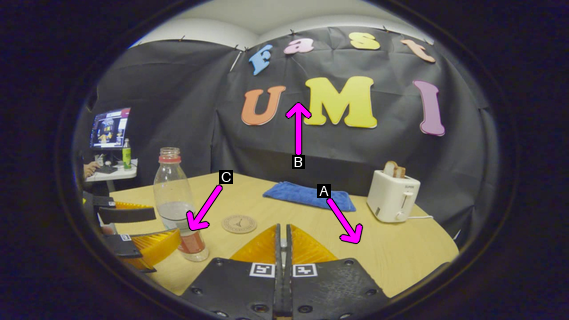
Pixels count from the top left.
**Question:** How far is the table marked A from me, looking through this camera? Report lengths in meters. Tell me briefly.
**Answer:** Roughly 0.279 m.

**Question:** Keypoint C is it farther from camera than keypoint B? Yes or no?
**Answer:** no

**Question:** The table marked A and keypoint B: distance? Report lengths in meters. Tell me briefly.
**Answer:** 0.725 m or so.

